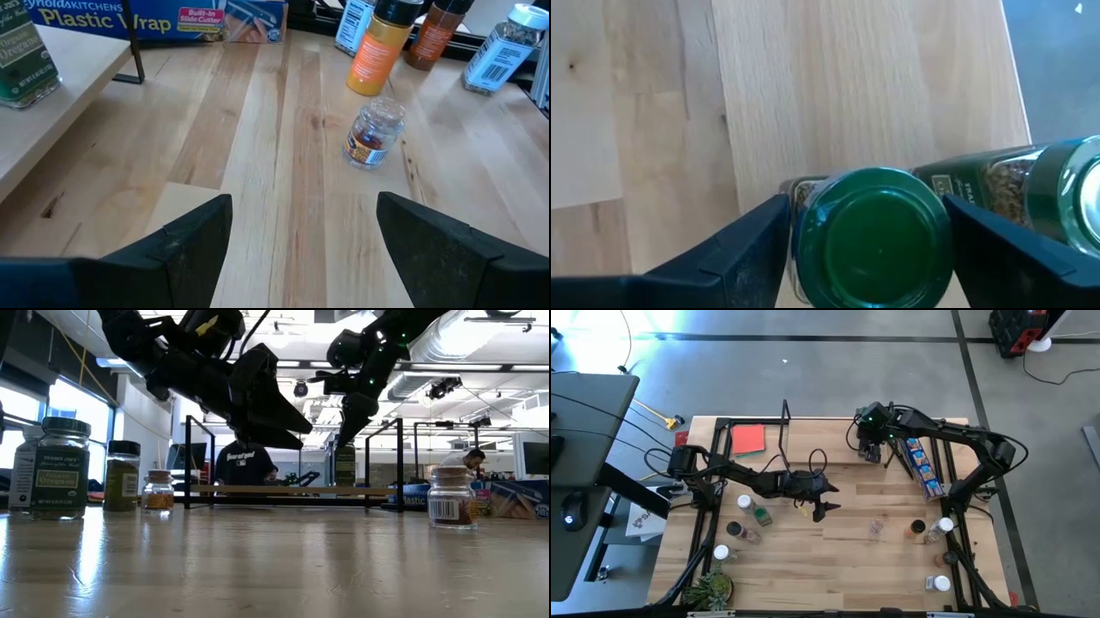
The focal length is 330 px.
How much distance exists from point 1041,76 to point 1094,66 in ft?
0.882

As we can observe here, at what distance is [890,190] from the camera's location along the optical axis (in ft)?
0.288

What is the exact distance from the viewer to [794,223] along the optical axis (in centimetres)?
10.4

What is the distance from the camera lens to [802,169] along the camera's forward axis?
0.192 m

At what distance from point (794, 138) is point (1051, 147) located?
12.6 cm

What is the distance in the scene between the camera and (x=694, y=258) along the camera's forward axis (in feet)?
0.213

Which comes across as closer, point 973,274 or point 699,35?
point 973,274

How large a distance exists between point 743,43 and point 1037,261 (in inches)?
7.09

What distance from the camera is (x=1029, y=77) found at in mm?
1211

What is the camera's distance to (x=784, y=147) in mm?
191

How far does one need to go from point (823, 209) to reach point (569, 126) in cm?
20.7

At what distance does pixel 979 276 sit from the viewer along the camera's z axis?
81 mm

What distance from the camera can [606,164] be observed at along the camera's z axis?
0.214 m

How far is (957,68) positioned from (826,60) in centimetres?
8.9

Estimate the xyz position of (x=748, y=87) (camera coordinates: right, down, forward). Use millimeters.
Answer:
(-44, -39, 191)

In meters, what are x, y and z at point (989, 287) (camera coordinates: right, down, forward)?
(0.039, 0.032, 0.077)

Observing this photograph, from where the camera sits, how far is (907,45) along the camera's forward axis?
21.1 centimetres

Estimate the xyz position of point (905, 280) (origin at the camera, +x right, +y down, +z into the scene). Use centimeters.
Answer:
(2.1, 3.4, 8.7)

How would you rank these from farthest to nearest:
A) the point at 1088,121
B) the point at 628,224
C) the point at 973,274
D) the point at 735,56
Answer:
the point at 1088,121
the point at 628,224
the point at 735,56
the point at 973,274

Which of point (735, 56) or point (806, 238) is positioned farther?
point (735, 56)

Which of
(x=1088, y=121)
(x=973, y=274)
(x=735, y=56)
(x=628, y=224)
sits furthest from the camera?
(x=1088, y=121)

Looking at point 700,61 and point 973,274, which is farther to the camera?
point 700,61
